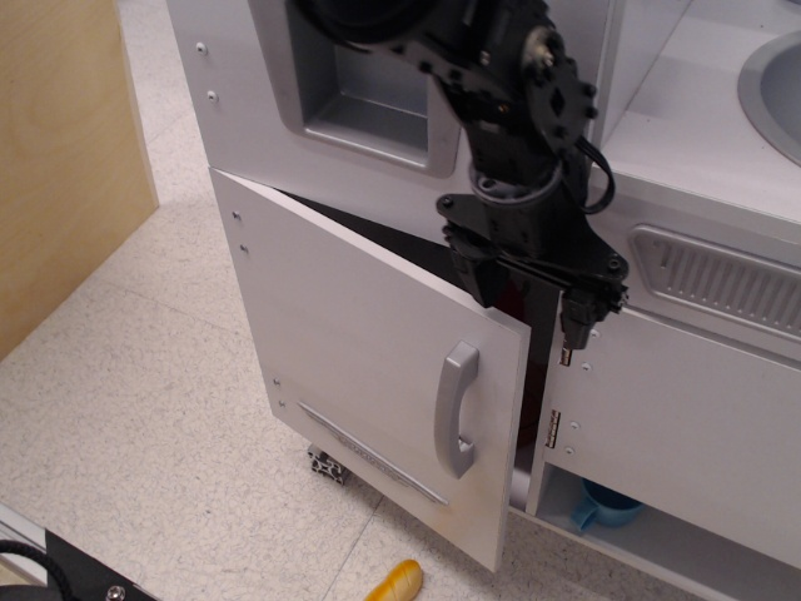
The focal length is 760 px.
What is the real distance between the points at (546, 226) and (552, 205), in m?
0.009
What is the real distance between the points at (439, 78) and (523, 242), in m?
0.091
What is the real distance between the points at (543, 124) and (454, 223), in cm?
11.8
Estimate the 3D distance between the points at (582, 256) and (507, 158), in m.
0.068
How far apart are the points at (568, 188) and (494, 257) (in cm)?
6.0
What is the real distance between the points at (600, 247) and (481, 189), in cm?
6.6
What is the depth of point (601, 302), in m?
0.358
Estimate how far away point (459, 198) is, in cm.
38.4
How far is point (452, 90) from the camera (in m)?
0.299
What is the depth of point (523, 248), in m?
0.351
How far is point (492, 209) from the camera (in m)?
0.342
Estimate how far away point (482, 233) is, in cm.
36.8
